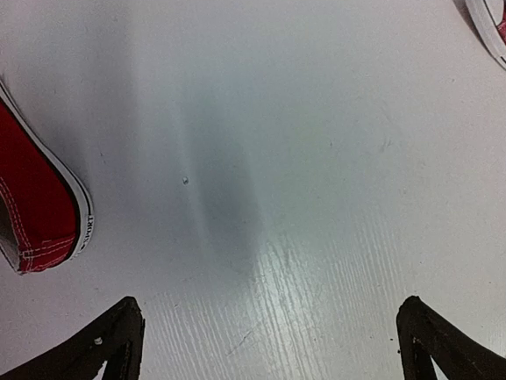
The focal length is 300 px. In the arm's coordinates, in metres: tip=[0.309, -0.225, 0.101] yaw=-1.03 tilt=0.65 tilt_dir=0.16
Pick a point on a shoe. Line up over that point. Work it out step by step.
Shoe: pixel (46, 204)
Going straight down, the gripper lands at: (232, 263)
Gap right in the image ≈ -0.109 m
Gap up in the image ≈ 0.035 m
Image right, in the arm's axes = (cos(yaw), sin(yaw)) = (cos(-1.03), sin(-1.03)) = (0.515, -0.857)
Image up, in the arm's axes = (-sin(yaw), cos(yaw)) = (0.857, 0.515)
Move = gap right · image right + gap up · image up = -0.109 · (0.515, -0.857) + 0.035 · (0.857, 0.515) = (-0.026, 0.111) m
Goal = tip + move = (0.309, -0.225) + (-0.026, 0.111) = (0.283, -0.114) m
Distance to move = √((-0.026)² + 0.111²) = 0.114 m
Lined up before moving (within 0.02 m)? 0.114 ≥ 0.02, so no
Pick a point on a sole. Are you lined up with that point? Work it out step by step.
Sole: pixel (478, 9)
Going straight down, the gripper lands at: (232, 263)
Gap right in the image ≈ 0.276 m
Gap up in the image ≈ 0.262 m
Image right, in the arm's axes = (cos(yaw), sin(yaw)) = (cos(-1.03), sin(-1.03)) = (0.515, -0.857)
Image up, in the arm's axes = (-sin(yaw), cos(yaw)) = (0.857, 0.515)
Move = gap right · image right + gap up · image up = 0.276 · (0.515, -0.857) + 0.262 · (0.857, 0.515) = (0.367, -0.102) m
Goal = tip + move = (0.309, -0.225) + (0.367, -0.102) = (0.676, -0.327) m
Distance to move = √(0.367² + (-0.102)²) = 0.381 m
Lined up (within 0.02 m)? 0.381 ≥ 0.02, so no
